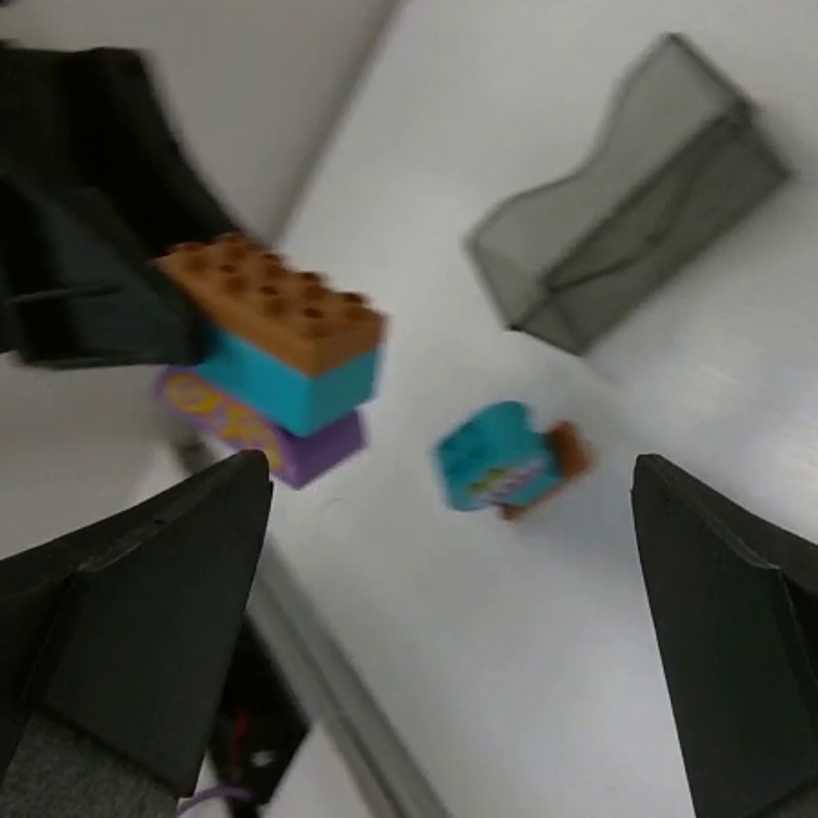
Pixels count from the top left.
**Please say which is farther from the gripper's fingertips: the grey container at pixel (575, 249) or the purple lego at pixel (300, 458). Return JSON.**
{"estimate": "grey container"}

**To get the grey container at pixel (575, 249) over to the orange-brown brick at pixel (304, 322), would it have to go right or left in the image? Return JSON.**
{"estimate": "left"}

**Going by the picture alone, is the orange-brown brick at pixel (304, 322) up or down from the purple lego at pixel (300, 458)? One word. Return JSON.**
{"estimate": "up"}

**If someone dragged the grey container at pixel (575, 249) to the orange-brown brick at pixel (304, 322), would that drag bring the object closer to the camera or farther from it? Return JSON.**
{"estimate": "closer"}

